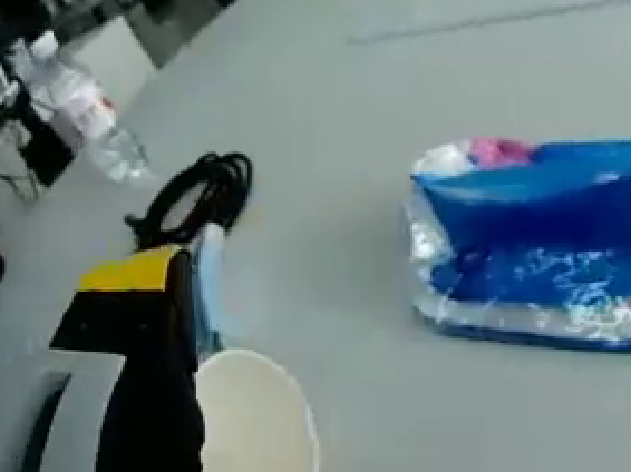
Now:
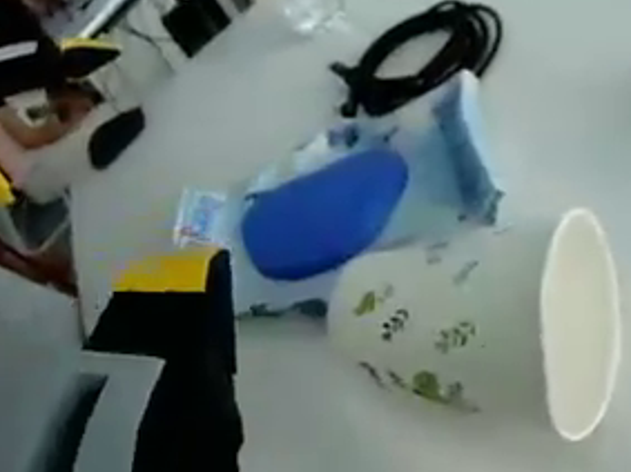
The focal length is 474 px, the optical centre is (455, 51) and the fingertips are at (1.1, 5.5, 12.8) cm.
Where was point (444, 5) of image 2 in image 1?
[207, 157]
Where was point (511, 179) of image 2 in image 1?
[241, 323]
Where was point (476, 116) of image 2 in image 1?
[213, 268]
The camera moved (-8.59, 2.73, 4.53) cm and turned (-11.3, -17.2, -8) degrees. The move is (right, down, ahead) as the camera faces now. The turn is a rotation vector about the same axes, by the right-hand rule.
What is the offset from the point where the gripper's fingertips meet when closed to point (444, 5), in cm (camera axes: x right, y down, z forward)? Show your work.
Match in image 1: (207, 157)
Lens distortion: too large to triangulate
Estimated depth ≈ 35.1 cm
Right of the camera = (x − centre x) × depth ÷ focal length = (444 − 455) × 35.1 ÷ 474 = -0.8 cm
Down from the camera = (y − centre y) × depth ÷ focal length = (5 − 51) × 35.1 ÷ 474 = -3.4 cm
Offset = (right, down, depth) − fingertips = (-0.8, -3.4, 35.1) − (1.1, 5.5, 12.8) = (-1.9, -8.9, 22.3) cm
Between the fingers? no
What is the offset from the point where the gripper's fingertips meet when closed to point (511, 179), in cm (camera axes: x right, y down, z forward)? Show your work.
Match in image 1: (241, 323)
Lens distortion: too large to triangulate
Estimated depth ≈ 21.7 cm
Right of the camera ≈ 2.7 cm
Down from the camera ≈ 6.1 cm
Offset = (right, down, depth) − fingertips = (2.7, 6.1, 21.7) − (1.1, 5.5, 12.8) = (1.6, 0.6, 8.9) cm
Between the fingers? no
